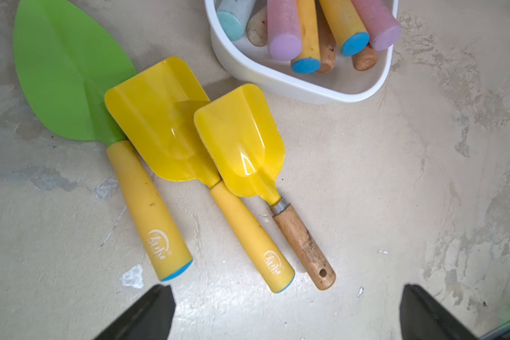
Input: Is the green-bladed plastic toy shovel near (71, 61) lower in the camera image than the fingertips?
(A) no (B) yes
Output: A
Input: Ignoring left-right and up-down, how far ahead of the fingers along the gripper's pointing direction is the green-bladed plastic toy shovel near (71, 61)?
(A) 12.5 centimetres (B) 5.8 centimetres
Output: A
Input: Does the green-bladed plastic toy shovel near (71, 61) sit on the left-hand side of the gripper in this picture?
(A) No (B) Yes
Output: B
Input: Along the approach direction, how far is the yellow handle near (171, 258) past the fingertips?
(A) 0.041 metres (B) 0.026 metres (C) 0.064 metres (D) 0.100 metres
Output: C
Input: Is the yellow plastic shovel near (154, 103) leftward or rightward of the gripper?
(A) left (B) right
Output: A
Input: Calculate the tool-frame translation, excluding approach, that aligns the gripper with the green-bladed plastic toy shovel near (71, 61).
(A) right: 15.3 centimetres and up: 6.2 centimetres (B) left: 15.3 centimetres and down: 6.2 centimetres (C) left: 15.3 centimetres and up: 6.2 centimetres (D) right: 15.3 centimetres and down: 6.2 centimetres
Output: C
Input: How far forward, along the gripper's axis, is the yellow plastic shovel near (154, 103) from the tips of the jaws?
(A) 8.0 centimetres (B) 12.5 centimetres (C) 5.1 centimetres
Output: B
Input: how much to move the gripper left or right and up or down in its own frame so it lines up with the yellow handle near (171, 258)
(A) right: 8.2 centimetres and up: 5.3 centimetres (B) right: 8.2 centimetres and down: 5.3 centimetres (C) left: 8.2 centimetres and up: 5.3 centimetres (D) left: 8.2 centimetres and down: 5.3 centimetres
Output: D
